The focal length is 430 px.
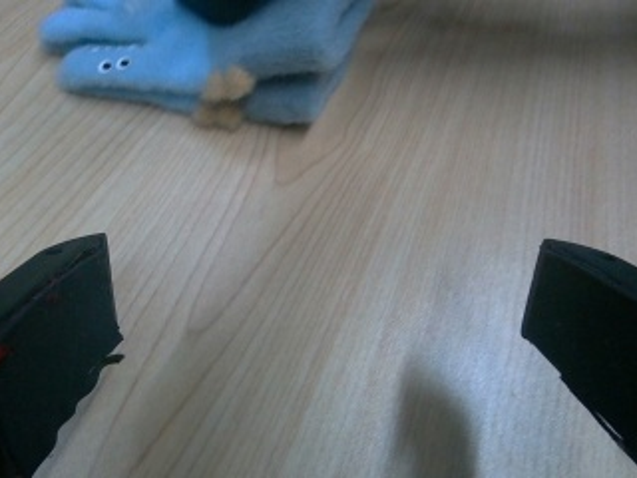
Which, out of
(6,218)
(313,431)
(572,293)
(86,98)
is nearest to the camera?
(572,293)

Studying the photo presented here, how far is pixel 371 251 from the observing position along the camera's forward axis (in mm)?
135

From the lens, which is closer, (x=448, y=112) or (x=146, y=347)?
(x=146, y=347)

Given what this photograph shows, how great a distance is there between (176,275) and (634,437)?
10.6 centimetres

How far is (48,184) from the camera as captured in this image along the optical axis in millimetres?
135

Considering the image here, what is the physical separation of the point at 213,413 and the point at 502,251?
99 millimetres

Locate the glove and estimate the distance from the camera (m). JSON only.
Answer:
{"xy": [186, 60], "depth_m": 0.157}

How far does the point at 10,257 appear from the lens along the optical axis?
0.389 ft

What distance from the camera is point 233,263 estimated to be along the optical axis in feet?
0.416

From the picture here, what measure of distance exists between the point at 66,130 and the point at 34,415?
0.122 metres

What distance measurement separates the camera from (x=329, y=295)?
0.125m

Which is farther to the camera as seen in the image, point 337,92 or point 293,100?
point 337,92

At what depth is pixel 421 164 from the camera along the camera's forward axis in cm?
15.9

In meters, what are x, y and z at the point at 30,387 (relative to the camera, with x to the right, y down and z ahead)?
(-0.042, 0.022, 0.059)

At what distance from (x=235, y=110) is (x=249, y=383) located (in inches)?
3.84

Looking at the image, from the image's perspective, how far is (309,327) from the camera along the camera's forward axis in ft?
0.389

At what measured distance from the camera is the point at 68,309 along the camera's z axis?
6.7cm

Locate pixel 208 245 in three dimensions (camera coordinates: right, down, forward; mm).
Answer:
(-34, 2, 129)
